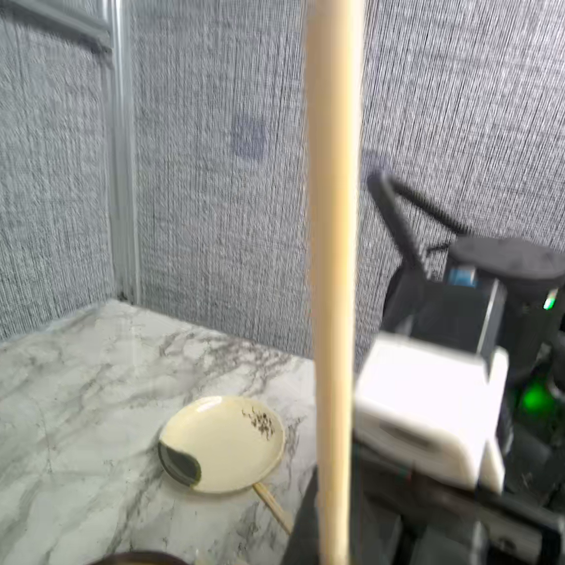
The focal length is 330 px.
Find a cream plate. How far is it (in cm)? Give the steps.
Pixel: (222, 440)
Endpoints: (159, 443), (283, 446)
Apparent span = √((283 - 159)² + (446 - 443)²) = 124 px
Physical span ≈ 14.3 cm
Depth = focal length × physical span / apparent span = 330 × 14.3 / 124 = 38.1 cm
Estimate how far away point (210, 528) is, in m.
0.319
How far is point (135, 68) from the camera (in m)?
0.616
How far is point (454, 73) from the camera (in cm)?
50.5
